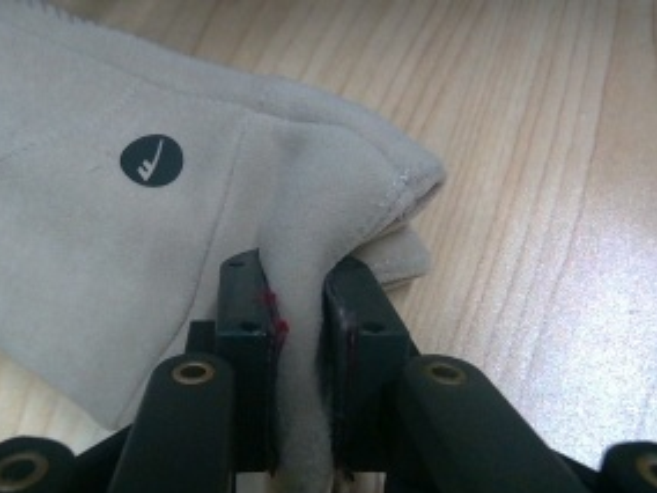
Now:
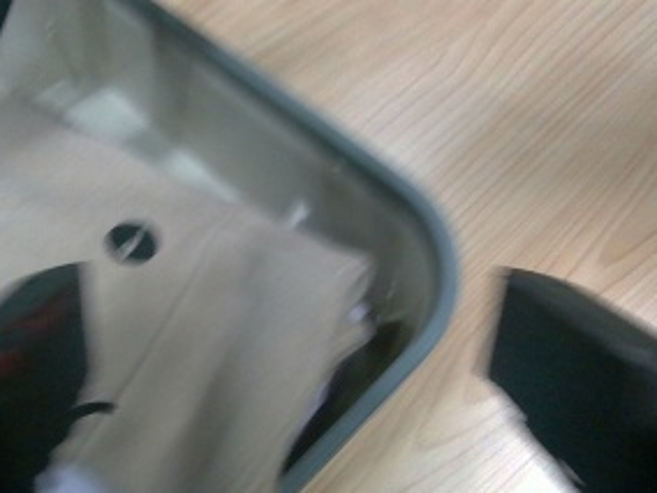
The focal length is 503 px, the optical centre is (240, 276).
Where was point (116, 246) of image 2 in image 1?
moved
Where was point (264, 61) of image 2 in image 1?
out of view
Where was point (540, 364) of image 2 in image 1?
on the gripper
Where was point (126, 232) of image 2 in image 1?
moved
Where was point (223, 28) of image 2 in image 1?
out of view
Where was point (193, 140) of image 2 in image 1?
out of view
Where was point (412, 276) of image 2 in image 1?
out of view
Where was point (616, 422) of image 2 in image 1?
on the gripper
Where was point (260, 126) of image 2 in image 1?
out of view
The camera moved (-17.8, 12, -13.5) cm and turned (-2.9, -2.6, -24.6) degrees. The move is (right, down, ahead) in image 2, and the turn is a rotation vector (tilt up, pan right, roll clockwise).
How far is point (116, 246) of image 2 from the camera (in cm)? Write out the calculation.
Same point in image 1: it moved, so can't triangulate
Depth by eye ≈ 13.9 cm
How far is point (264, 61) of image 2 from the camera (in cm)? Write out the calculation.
Same point in image 1: out of view, so can't triangulate
Depth by eye ≈ 28.8 cm
